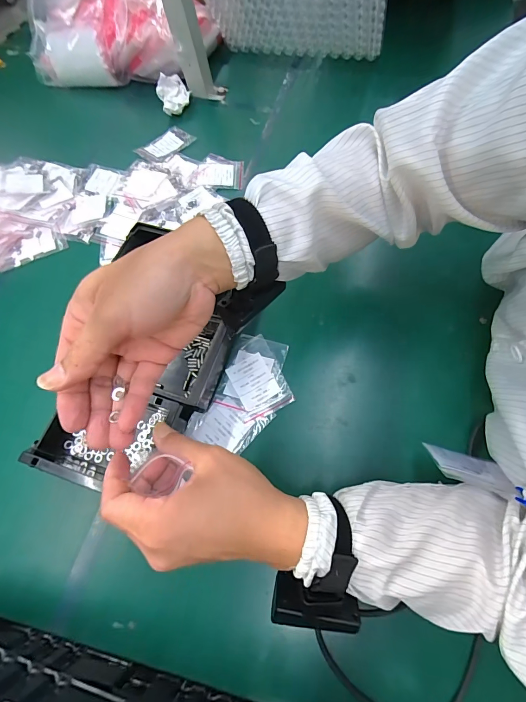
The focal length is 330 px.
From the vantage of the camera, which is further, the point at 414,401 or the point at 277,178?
the point at 414,401

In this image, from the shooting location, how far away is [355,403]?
1.349ft

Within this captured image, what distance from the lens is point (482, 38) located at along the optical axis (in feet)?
2.464

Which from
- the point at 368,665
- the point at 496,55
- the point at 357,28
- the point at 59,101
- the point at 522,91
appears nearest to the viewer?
the point at 522,91

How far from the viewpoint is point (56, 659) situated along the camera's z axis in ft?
1.158

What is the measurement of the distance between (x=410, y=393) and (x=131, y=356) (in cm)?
31.7

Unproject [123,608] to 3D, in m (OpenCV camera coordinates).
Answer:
(-0.137, 0.257, 0.377)

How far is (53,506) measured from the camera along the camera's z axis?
43.1cm

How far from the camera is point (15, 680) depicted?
0.293 meters

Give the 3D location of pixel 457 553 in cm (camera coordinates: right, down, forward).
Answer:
(14.8, 15.1, 25.5)

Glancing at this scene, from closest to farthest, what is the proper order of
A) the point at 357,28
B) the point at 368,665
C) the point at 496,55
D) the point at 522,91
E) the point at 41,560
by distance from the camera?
the point at 522,91
the point at 496,55
the point at 368,665
the point at 41,560
the point at 357,28

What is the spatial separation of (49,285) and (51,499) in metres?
0.301

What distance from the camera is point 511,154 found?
20.8 cm

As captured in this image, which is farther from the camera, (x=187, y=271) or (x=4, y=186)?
(x=4, y=186)

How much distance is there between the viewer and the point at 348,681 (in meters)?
0.327

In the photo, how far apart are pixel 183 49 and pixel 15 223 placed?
0.427 m

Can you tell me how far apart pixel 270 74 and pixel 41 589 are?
913mm

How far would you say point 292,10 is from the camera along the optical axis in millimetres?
531

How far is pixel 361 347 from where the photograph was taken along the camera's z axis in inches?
17.04

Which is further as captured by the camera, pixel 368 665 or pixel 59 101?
pixel 59 101

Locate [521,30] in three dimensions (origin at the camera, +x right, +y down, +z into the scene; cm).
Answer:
(18.6, -23.0, 20.5)

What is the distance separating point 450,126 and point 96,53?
2.478 ft

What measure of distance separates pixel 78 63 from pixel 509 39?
32.07 inches
